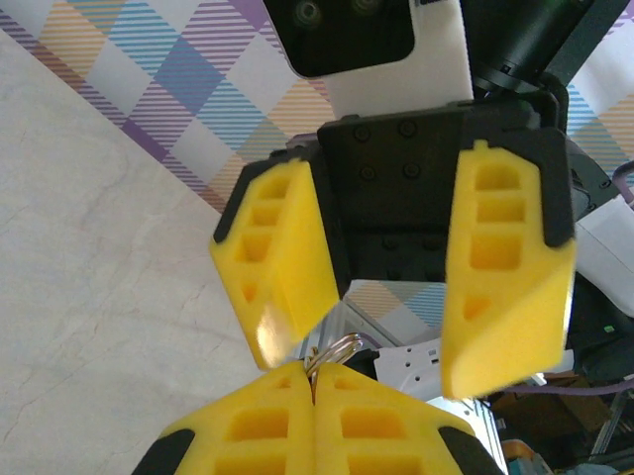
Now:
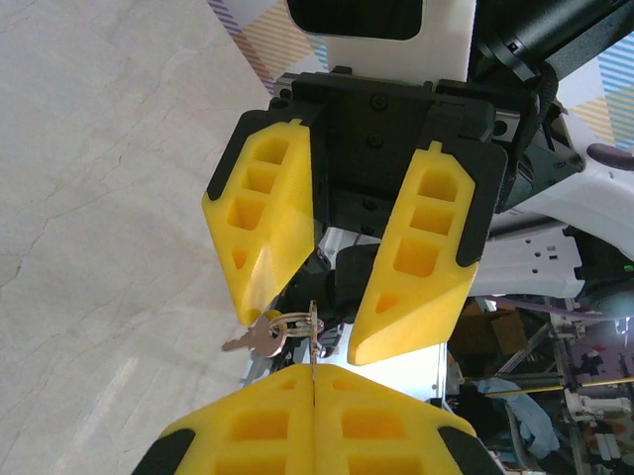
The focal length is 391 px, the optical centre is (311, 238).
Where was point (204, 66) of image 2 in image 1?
[173, 225]
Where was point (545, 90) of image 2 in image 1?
moved
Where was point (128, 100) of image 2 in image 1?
[101, 274]
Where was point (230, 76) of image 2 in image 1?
[199, 227]
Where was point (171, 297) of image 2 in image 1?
hidden
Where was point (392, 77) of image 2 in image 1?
moved
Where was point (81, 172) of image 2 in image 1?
[57, 352]
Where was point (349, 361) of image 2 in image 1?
moved
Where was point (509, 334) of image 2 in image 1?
[585, 405]
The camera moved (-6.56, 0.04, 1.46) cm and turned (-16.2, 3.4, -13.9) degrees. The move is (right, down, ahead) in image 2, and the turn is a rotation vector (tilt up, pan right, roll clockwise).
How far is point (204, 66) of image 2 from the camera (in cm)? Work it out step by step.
Same point in image 1: (173, 225)
Lens distortion: small
With the camera's turn undone = (173, 225) rotated by (16.2, -3.4, 13.9) degrees = (158, 70)
Disparity in x = 158 − 204 = -46 px
Pixels from centre = 158 − 311 = -153 px
Depth = (focal length × move right − pixels from centre × move ahead) ÷ disparity = (391 × (-6.56) − (-153) × 1.46) ÷ (-46) = (-2564.96 − (-223.38)) ÷ (-46) = -2341.58 ÷ (-46) = 50.9 cm
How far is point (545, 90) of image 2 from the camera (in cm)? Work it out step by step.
Same point in image 1: it moved, so can't triangulate
Estimated depth ≈ 18.0 cm
